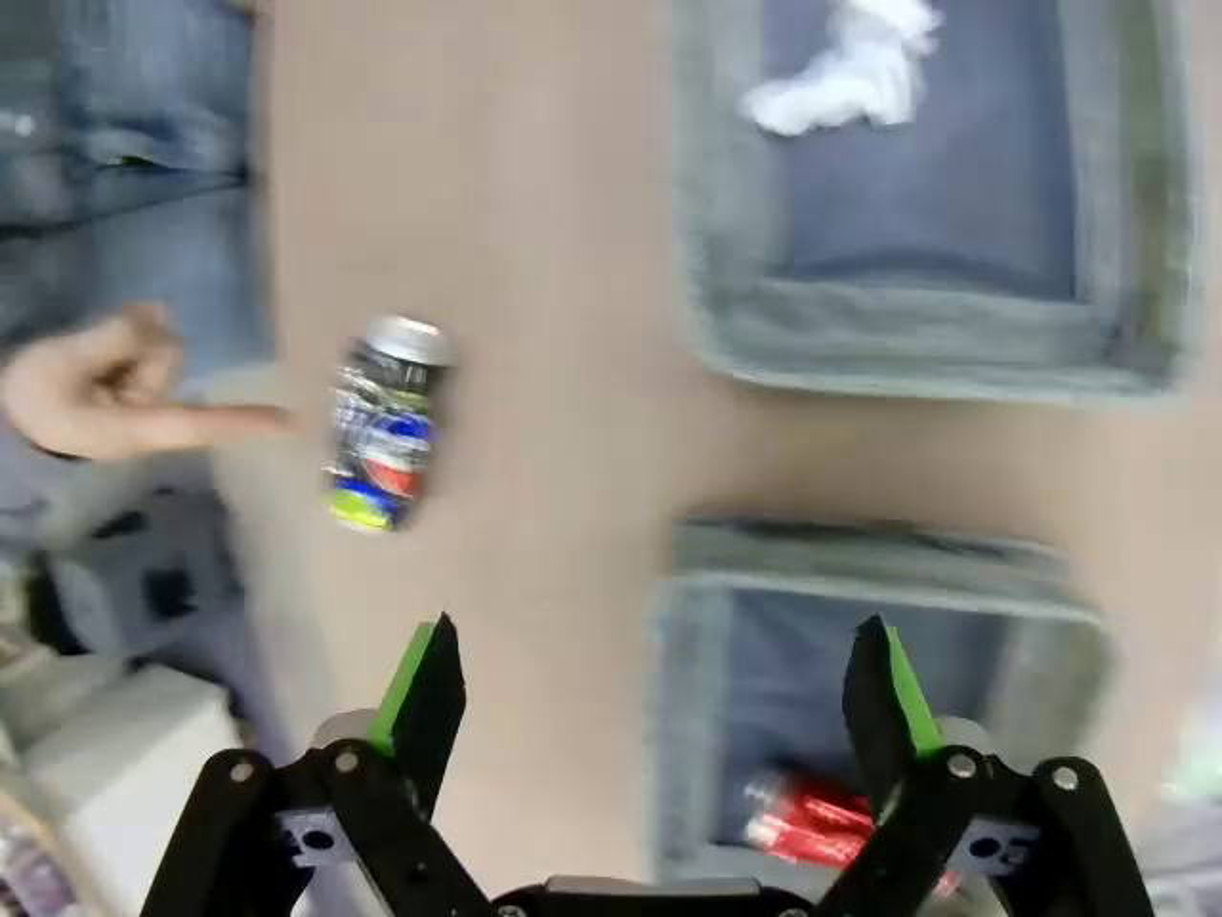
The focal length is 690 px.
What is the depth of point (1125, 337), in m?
0.27
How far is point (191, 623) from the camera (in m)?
1.52
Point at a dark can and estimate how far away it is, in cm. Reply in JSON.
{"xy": [392, 371], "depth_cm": 33.9}
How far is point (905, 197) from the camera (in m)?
0.29
